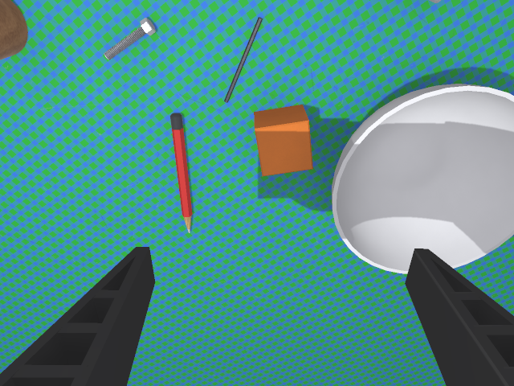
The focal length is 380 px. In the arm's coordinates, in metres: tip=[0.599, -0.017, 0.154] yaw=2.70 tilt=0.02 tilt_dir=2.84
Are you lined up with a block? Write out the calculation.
Block: at (283, 140)
Going straight down, the gripper lands at: (264, 107)
Error right in the picture ≈ 0.012 m
Error up in the picture ≈ -0.012 m
Picture right, in the arm's axes = (cos(yaw), sin(yaw)) = (cos(2.70), sin(2.70)) = (-0.904, 0.427)
Picture up, in the arm's axes = (-sin(yaw), cos(yaw)) = (-0.427, -0.904)
Move = error right · picture right + error up · picture up = 0.012 · (-0.904, 0.427) + (-0.012) · (-0.427, -0.904) = (-0.006, 0.016) m
New position = tip + move = (0.599, -0.017) + (-0.006, 0.016) = (0.593, -0.001) m
Length of the move = √((-0.006)² + 0.016²) = 0.017 m
Lined up (within 0.02 m)? 0.017 < 0.02, so yes
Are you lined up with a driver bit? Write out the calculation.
Driver bit: at (243, 59)
Going straight down, the gripper lands at: (264, 107)
Error right in the picture ≈ -0.016 m
Error up in the picture ≈ 0.037 m
Picture right, in the arm's axes = (cos(yaw), sin(yaw)) = (cos(2.70), sin(2.70)) = (-0.904, 0.427)
Picture up, in the arm's axes = (-sin(yaw), cos(yaw)) = (-0.427, -0.904)
Move = error right · picture right + error up · picture up = -0.016 · (-0.904, 0.427) + 0.037 · (-0.427, -0.904) = (-0.001, -0.040) m
New position = tip + move = (0.599, -0.017) + (-0.001, -0.040) = (0.598, -0.057) m
Length of the move = √((-0.001)² + (-0.040)²) = 0.040 m
Lined up (within 0.02 m)? 0.040 ≥ 0.02, so no
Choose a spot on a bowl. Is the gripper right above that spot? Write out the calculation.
Bowl: at (429, 178)
Going straight down, the gripper lands at: (264, 107)
Error right in the picture ≈ 0.142 m
Error up in the picture ≈ -0.060 m
Picture right, in the arm's axes = (cos(yaw), sin(yaw)) = (cos(2.70), sin(2.70)) = (-0.904, 0.427)
Picture up, in the arm's axes = (-sin(yaw), cos(yaw)) = (-0.427, -0.904)
Move = error right · picture right + error up · picture up = 0.142 · (-0.904, 0.427) + (-0.060) · (-0.427, -0.904) = (-0.103, 0.115) m
New position = tip + move = (0.599, -0.017) + (-0.103, 0.115) = (0.496, 0.098) m
Length of the move = √((-0.103)² + 0.115²) = 0.154 m
Lined up (within 0.02 m)? 0.154 ≥ 0.02, so no
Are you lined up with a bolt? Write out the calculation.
Bolt: at (131, 38)
Going straight down, the gripper lands at: (264, 107)
Error right in the picture ≈ -0.094 m
Error up in the picture ≈ 0.051 m
Picture right, in the arm's axes = (cos(yaw), sin(yaw)) = (cos(2.70), sin(2.70)) = (-0.904, 0.427)
Picture up, in the arm's axes = (-sin(yaw), cos(yaw)) = (-0.427, -0.904)
Move = error right · picture right + error up · picture up = -0.094 · (-0.904, 0.427) + 0.051 · (-0.427, -0.904) = (0.063, -0.086) m
New position = tip + move = (0.599, -0.017) + (0.063, -0.086) = (0.662, -0.103) m
Length of the move = √(0.063² + (-0.086)²) = 0.107 m
Lined up (within 0.02 m)? 0.107 ≥ 0.02, so no
